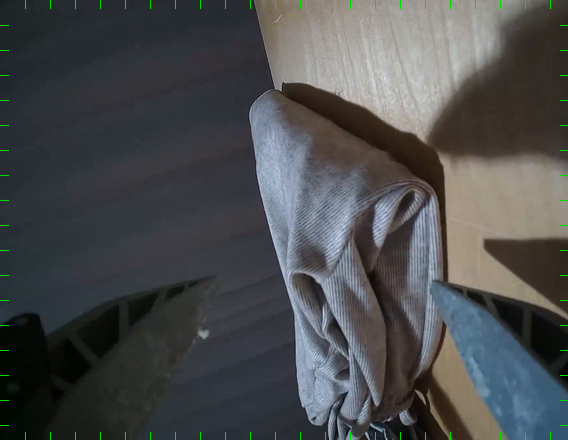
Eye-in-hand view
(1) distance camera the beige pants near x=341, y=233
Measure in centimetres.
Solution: About 13.9 centimetres.
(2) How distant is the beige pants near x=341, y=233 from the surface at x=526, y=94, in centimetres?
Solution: About 8.7 centimetres apart.
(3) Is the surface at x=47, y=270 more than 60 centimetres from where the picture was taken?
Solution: Yes.
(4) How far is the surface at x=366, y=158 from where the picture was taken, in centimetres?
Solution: I'd say 14.7 centimetres.
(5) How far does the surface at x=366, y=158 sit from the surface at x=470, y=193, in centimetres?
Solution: Looks like 5.0 centimetres.
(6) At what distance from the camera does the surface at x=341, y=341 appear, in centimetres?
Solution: It's about 17.3 centimetres away.
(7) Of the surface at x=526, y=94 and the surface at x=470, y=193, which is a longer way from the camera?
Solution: The surface at x=470, y=193 is further.
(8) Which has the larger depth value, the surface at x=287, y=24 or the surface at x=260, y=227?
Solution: That's the surface at x=260, y=227.
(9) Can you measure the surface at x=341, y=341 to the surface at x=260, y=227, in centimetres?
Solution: Best guess: 88.2 centimetres.
